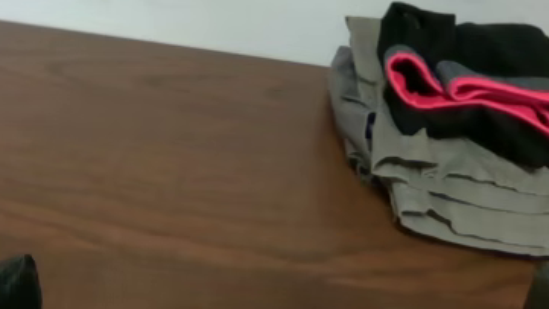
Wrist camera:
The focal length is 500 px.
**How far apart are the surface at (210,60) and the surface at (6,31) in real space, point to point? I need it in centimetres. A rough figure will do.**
25 cm

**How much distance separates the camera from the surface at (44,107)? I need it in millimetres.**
459 mm

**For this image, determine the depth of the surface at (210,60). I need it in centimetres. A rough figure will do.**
59 cm

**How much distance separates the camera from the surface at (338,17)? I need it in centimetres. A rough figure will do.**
58 cm

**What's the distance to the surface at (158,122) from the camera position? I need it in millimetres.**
463 mm

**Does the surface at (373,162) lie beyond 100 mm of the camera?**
yes

